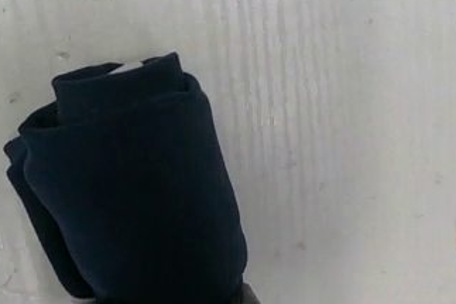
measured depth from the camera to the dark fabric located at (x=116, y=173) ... 0.108 m
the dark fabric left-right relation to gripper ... left
